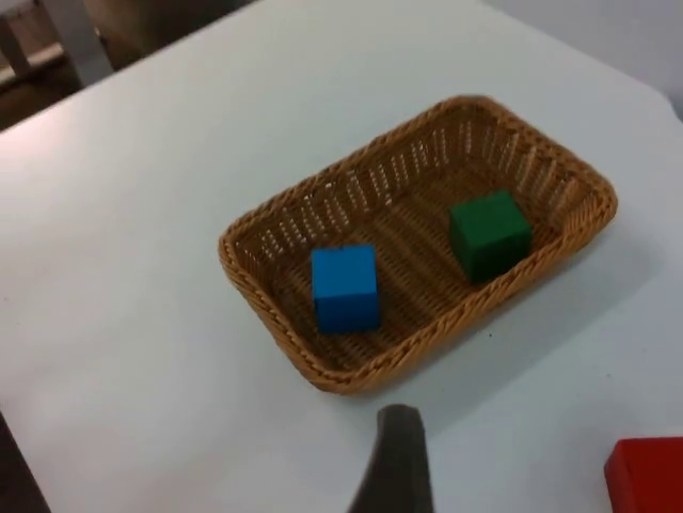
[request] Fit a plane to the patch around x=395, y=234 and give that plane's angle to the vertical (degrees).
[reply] roughly 89 degrees
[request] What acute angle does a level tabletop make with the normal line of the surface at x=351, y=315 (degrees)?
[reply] roughly 0 degrees
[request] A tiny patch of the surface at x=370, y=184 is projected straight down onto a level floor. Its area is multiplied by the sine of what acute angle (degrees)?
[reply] roughly 19 degrees
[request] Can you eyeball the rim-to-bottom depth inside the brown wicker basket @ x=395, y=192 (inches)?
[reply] roughly 2 inches
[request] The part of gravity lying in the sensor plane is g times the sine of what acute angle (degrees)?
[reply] roughly 40 degrees
